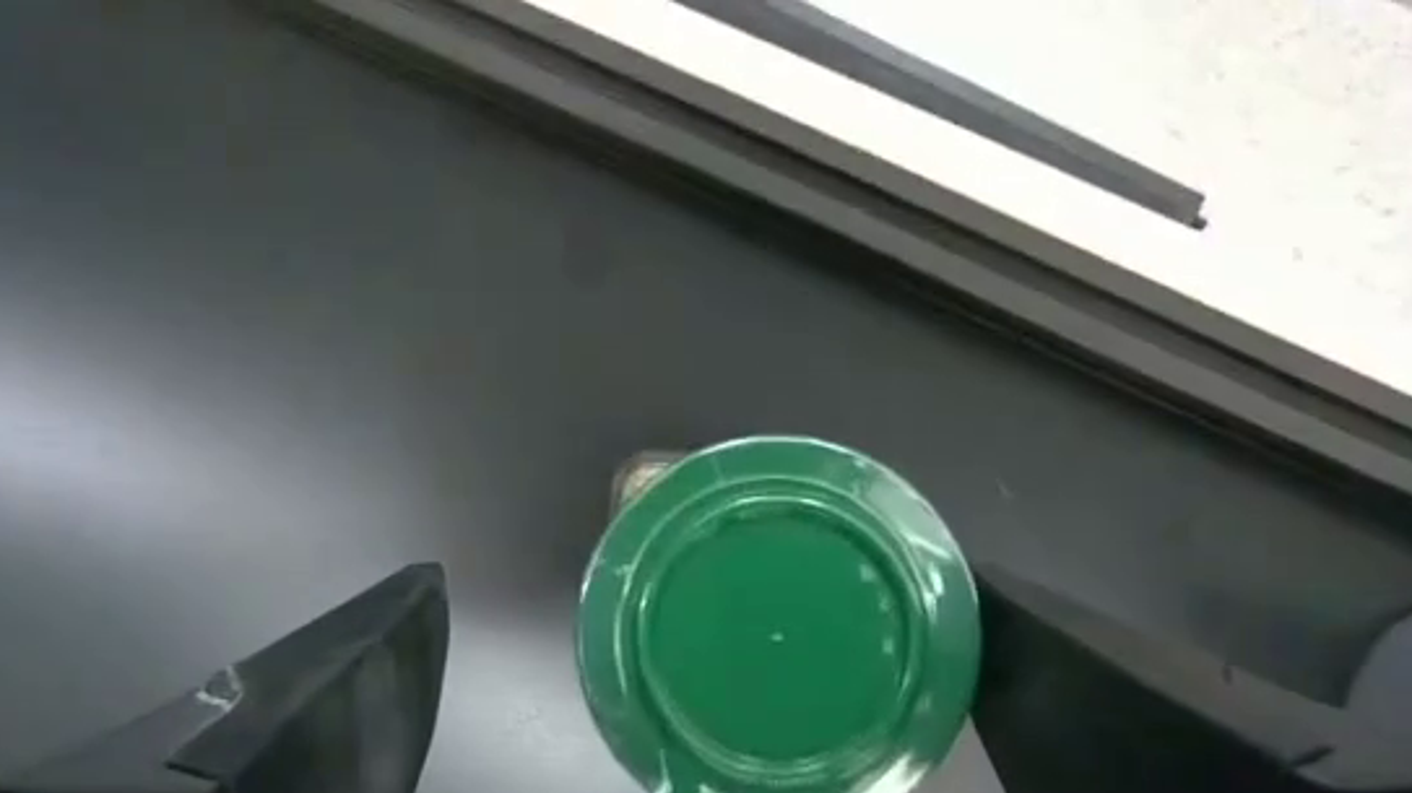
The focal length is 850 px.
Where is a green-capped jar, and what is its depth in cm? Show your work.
Location: (778, 599)
Endpoints: (578, 635), (979, 635)
Apparent size = 979 − 578 = 401 px
True size ≈ 4.5 cm
Depth = focal length × true size / apparent size = 850 × 4.5 / 401 = 9.5 cm
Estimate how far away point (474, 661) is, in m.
0.20
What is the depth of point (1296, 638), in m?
0.20
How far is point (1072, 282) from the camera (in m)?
0.19
